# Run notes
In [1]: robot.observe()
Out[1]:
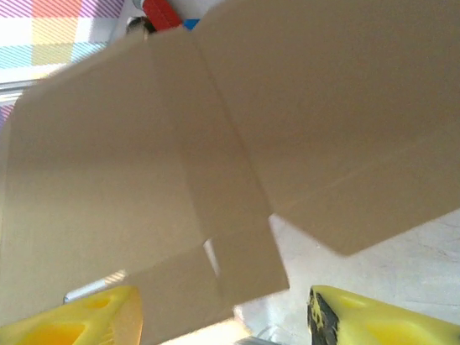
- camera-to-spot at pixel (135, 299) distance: 86 millimeters
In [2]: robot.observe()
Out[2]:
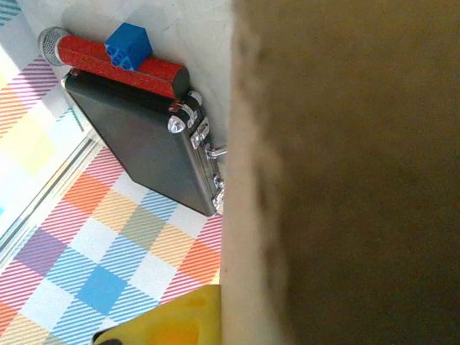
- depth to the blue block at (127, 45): 362 millimeters
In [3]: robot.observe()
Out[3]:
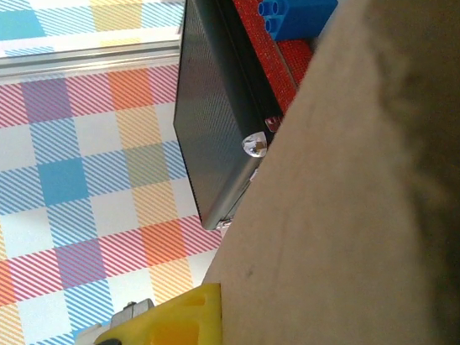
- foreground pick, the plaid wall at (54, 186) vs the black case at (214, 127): the black case
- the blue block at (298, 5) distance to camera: 221 millimeters
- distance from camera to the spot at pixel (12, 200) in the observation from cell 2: 711 millimeters
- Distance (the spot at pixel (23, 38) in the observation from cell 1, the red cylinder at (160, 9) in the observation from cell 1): 355 millimeters
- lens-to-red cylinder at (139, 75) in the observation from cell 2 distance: 391 millimeters
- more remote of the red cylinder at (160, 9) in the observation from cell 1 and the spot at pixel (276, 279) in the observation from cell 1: the red cylinder at (160, 9) in the observation from cell 1
